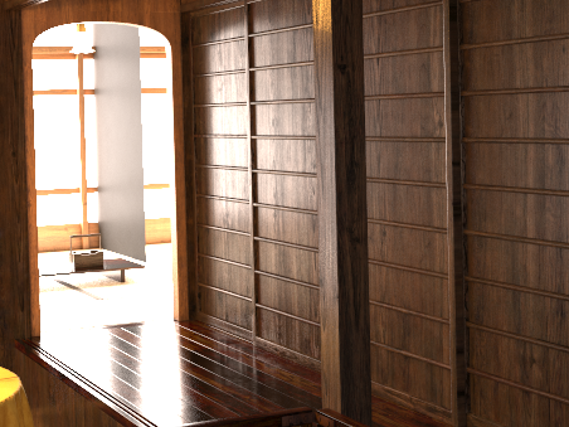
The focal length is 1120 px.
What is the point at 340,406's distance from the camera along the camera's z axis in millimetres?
3294

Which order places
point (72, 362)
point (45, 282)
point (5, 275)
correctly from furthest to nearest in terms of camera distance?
point (45, 282)
point (5, 275)
point (72, 362)

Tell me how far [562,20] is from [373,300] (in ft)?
5.67

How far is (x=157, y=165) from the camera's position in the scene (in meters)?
16.2

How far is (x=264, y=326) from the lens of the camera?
20.9 feet

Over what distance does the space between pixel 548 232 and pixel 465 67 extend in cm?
81

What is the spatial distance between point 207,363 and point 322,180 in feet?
9.66

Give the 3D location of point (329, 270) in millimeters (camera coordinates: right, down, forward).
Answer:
(128, 164, 3298)

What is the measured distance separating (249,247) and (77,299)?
7.02 feet

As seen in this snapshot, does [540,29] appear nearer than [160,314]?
Yes

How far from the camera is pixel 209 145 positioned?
23.0 feet

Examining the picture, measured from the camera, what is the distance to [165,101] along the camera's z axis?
53.3 ft

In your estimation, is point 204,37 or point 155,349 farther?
point 204,37

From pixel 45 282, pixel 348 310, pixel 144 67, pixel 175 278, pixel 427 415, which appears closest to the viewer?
pixel 348 310

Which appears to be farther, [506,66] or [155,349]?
[155,349]

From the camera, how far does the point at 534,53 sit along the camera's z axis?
429cm

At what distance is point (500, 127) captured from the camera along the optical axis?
177 inches

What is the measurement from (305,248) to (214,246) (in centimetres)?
130

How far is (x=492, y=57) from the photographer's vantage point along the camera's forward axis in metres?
4.51

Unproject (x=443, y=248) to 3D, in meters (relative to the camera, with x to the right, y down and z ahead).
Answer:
(0.67, 0.15, 4.81)

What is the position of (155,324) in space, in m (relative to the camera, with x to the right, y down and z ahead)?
(-0.83, 0.71, 7.19)

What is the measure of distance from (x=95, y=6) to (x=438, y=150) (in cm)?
294

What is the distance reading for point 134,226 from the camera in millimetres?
10435
